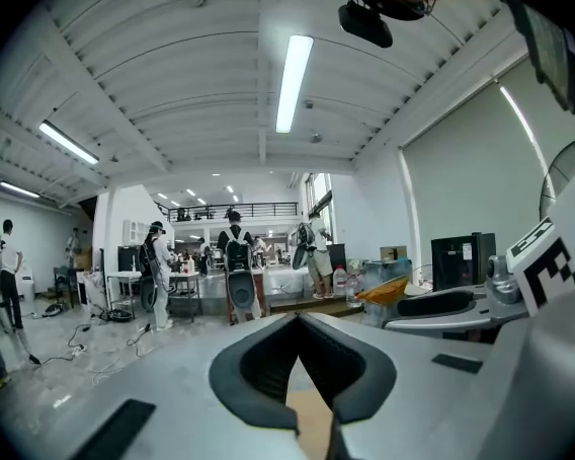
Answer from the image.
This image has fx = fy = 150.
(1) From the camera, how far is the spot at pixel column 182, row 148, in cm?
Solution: Looking through the camera, the spot at pixel column 182, row 148 is about 197 centimeters away.
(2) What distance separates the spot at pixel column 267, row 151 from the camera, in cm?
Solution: The spot at pixel column 267, row 151 appears at a camera distance of 240 centimeters.
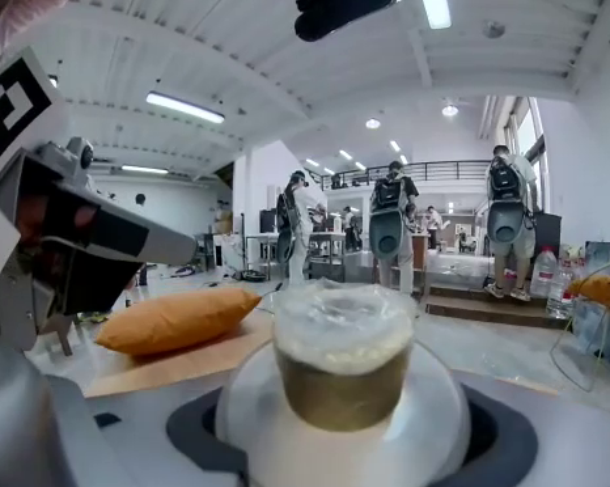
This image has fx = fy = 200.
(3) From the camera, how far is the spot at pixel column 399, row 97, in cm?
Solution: Looking through the camera, the spot at pixel column 399, row 97 is about 185 centimeters away.
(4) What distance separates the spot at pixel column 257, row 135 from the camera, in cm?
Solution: The spot at pixel column 257, row 135 appears at a camera distance of 301 centimeters.
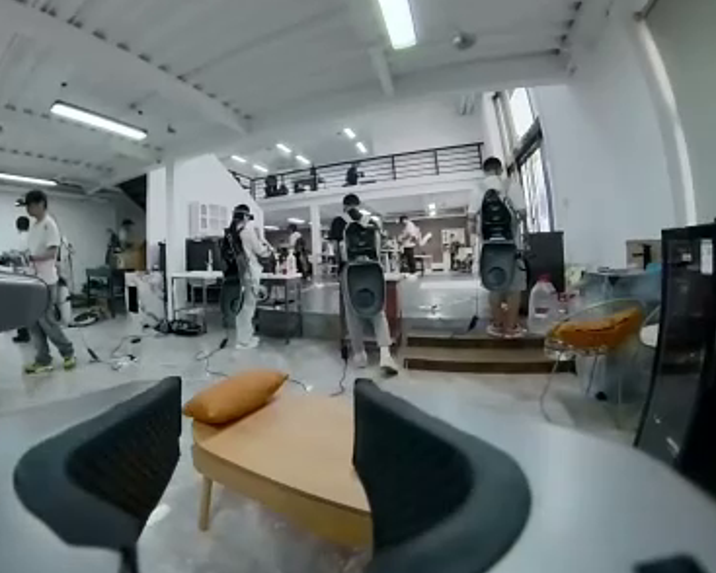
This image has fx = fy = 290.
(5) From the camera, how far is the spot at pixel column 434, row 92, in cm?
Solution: Looking through the camera, the spot at pixel column 434, row 92 is about 245 centimeters away.
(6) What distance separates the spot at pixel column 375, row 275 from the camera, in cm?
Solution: The spot at pixel column 375, row 275 appears at a camera distance of 229 centimeters.
